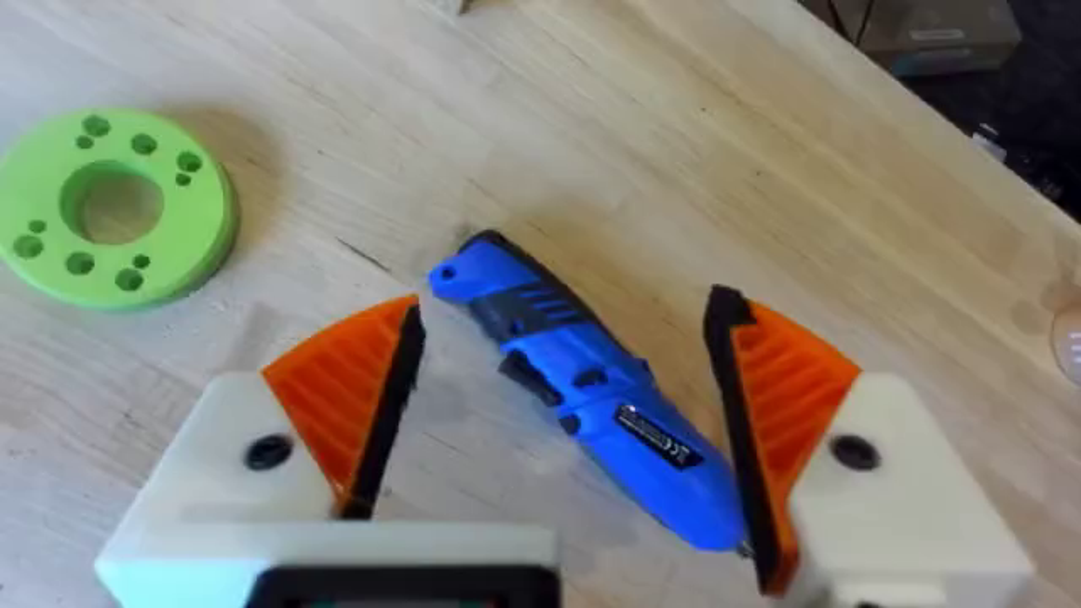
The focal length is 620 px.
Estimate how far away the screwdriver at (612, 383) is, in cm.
31.3
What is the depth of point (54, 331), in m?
0.272
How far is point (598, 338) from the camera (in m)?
0.310
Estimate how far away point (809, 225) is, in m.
0.414
